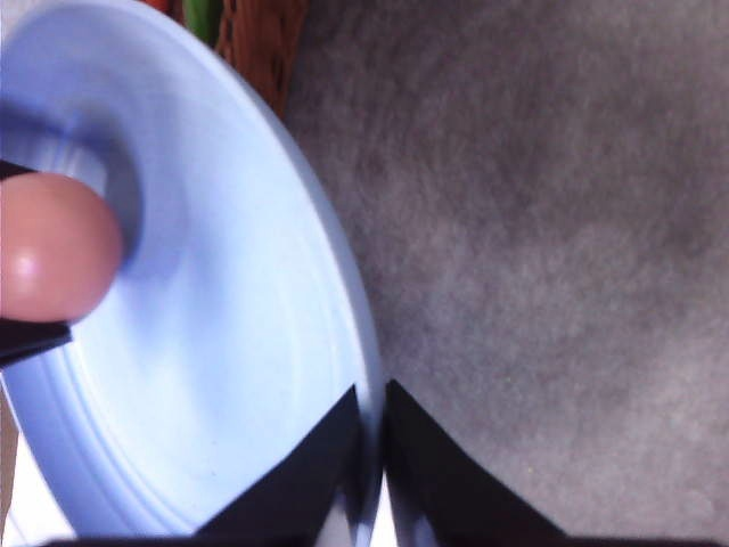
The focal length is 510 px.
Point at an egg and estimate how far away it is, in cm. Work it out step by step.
Pixel: (51, 244)
Opposite edges: (61, 174), (61, 320)
Size in pixels = 320 - 174 = 146 px
True size ≈ 4.8 cm
Depth = focal length * true size / size in pixels = 510 * 4.8 / 146 = 16.8 cm
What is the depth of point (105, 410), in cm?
21.2
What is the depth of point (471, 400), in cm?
22.0
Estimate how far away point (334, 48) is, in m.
0.258
